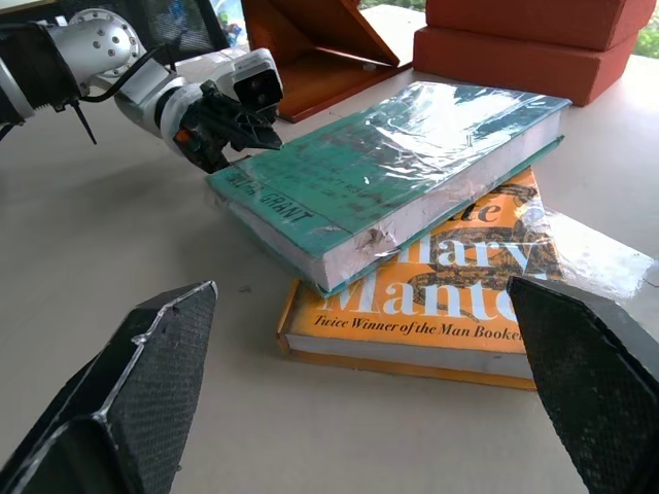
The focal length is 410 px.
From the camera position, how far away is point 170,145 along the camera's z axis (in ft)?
1.201

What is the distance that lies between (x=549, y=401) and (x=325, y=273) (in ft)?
0.485

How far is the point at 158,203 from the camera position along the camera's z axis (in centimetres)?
38.0

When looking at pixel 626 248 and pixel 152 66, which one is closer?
pixel 626 248

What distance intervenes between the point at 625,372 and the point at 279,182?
24.5 cm

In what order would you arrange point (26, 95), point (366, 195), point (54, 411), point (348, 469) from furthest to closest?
point (26, 95) → point (366, 195) → point (348, 469) → point (54, 411)

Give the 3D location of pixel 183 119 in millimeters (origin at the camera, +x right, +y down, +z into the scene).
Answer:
(-119, -107, 342)

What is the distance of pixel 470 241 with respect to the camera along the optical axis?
256 mm

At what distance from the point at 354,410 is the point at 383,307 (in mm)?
56

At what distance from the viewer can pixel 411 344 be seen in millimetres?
205

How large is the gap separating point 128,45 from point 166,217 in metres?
0.158

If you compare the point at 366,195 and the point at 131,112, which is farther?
the point at 131,112

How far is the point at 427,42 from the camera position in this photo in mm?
530

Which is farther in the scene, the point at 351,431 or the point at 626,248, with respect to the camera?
the point at 626,248

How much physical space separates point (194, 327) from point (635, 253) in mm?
301

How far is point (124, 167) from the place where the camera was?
1.441 ft

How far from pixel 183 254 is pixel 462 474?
0.793ft

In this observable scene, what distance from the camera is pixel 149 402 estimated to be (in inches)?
2.63

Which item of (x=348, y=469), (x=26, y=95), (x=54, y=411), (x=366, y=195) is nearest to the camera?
(x=54, y=411)

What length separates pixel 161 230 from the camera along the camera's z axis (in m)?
0.347

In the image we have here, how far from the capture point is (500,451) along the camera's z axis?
18.9cm

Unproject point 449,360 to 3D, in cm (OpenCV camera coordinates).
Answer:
(6.5, 5.9, 20.9)

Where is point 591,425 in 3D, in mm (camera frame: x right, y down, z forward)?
(47, 31, 70)
